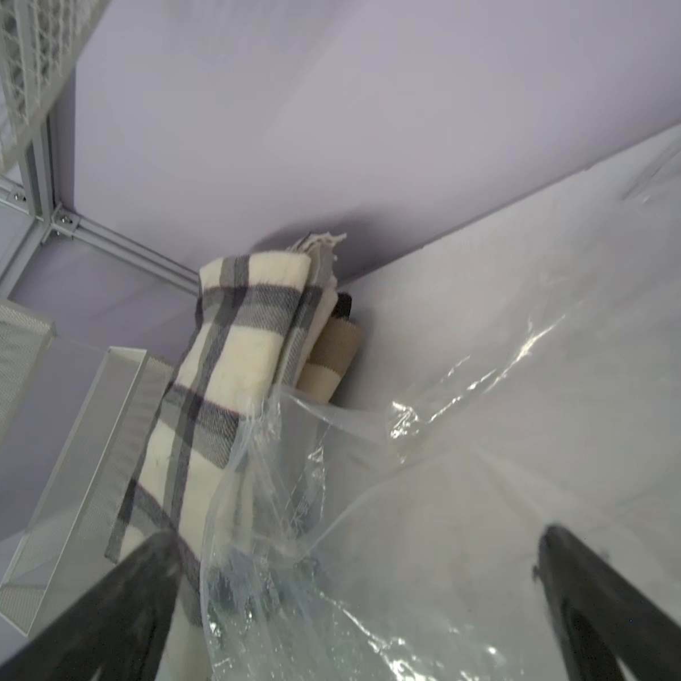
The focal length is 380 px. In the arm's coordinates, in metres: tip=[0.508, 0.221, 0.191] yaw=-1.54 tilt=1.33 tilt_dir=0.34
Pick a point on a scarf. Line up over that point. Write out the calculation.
Scarf: at (241, 331)
Going straight down, the gripper lands at: (643, 624)
Offset right in the picture ≈ -0.225 m
Offset up in the picture ≈ 0.242 m
Picture right, in the arm's axes = (cos(yaw), sin(yaw)) = (cos(-1.54), sin(-1.54)) = (0.031, -1.000)
Picture up, in the arm's axes = (-sin(yaw), cos(yaw)) = (1.000, 0.031)
Move = offset right * picture right + offset up * picture up = -0.225 * (0.031, -1.000) + 0.242 * (1.000, 0.031) = (0.235, 0.233) m
New position = tip + move = (0.508, 0.221) + (0.235, 0.233) = (0.743, 0.454) m
Length of the move = sqrt(0.235^2 + 0.233^2) = 0.331 m
Lined up before moving (within 0.02 m)? 0.331 >= 0.02, so no
